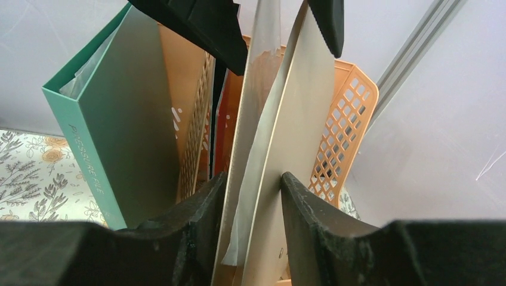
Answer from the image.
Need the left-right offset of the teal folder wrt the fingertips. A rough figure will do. 88mm left
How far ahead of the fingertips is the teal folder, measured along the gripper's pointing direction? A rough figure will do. 33mm
